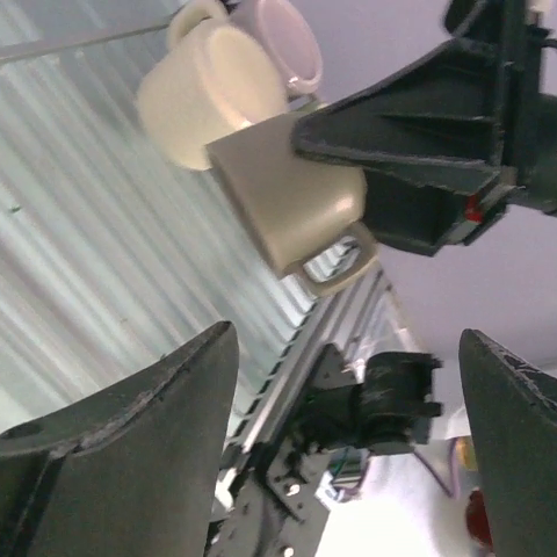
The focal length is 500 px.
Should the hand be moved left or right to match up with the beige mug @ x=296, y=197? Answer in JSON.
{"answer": "left"}

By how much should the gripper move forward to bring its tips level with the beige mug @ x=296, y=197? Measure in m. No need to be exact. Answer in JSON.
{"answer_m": 0.07}

